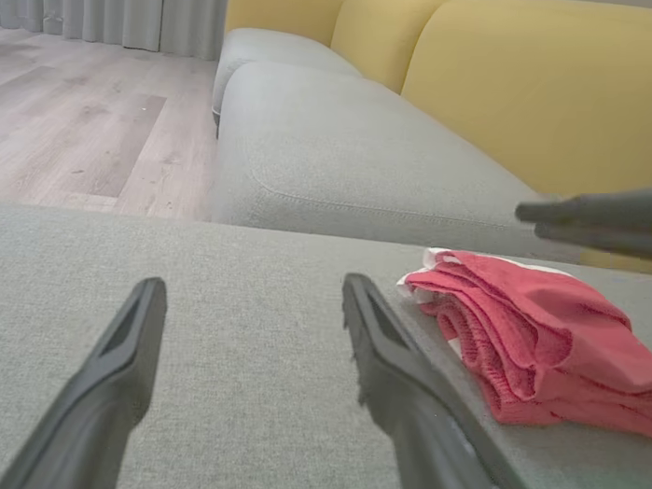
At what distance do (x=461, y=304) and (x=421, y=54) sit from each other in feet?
4.691

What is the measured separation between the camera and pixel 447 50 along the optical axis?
4.570ft

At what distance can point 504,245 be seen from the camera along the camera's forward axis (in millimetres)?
725

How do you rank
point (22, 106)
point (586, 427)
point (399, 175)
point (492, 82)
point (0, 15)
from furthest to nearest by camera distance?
point (0, 15) > point (22, 106) > point (492, 82) > point (399, 175) > point (586, 427)

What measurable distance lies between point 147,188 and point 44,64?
1657 millimetres

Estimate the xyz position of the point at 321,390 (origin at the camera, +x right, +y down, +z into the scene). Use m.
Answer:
(-0.003, 0.085, 0.266)

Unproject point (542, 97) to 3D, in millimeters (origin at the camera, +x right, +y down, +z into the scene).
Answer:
(428, -294, 984)

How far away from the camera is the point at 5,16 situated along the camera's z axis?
9.873 ft

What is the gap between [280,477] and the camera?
0.214 meters

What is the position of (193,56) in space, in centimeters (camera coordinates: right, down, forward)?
(-102.4, -146.7, 344.5)

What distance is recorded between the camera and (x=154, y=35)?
10.831ft

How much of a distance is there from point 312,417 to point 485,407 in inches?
4.17

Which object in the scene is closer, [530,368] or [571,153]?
[530,368]

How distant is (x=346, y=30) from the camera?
95.00 inches

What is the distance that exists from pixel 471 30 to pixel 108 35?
2.974 meters

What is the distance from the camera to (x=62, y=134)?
4.877 ft

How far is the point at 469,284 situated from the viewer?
32.5 cm

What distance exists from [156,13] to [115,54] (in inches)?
21.75

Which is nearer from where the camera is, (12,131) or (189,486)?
(189,486)

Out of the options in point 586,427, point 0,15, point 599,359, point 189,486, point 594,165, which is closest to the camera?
point 189,486

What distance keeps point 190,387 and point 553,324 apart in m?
0.205

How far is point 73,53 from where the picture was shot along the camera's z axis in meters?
2.706
